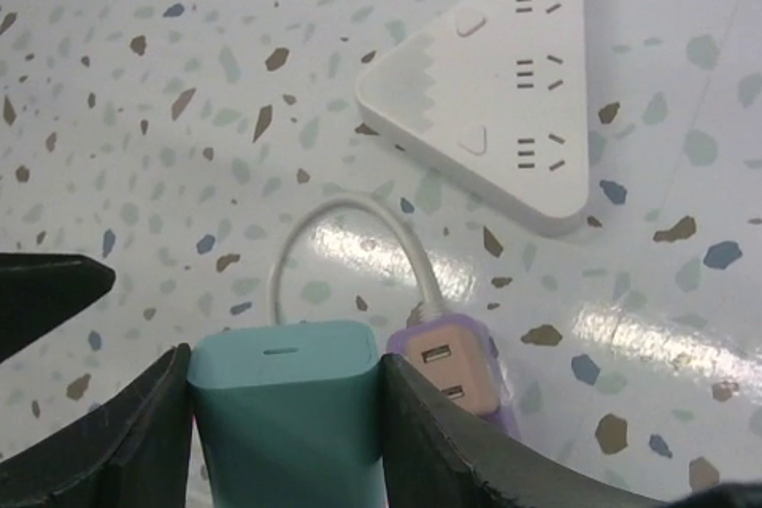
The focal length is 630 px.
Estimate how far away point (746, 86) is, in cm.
29.6
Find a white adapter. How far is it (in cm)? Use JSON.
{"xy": [480, 94], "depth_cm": 31.5}
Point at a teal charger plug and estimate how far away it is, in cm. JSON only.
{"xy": [286, 394], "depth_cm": 13.0}
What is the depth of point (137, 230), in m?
0.456
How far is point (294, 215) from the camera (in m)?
0.398
